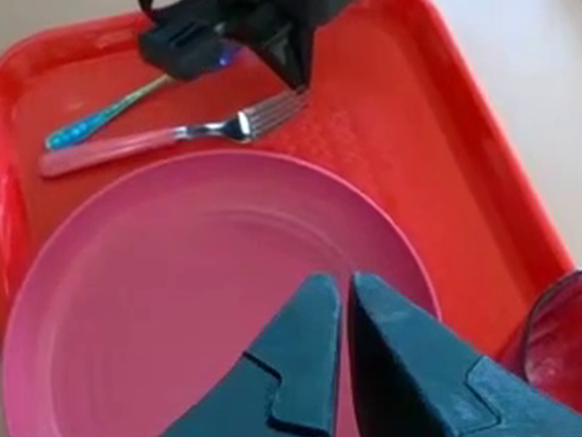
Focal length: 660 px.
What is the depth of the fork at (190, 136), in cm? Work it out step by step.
Physical span: about 19.5 cm
Edges: (40, 175), (303, 107)
Span in the image = sqrt((303 - 40)^2 + (175 - 107)^2) = 272 px
Distance from the camera = focal length * physical span / span in the image = 660 * 19.5 / 272 = 47.3 cm
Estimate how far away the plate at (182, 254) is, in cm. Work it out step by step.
Physical span: about 23.9 cm
Edges: (2, 367), (373, 205)
Span in the image = sqrt((373 - 2)^2 + (367 - 205)^2) = 405 px
Distance from the camera = focal length * physical span / span in the image = 660 * 23.9 / 405 = 38.9 cm
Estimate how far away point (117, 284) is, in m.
0.413
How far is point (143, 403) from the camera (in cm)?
38.3
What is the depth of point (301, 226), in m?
0.438
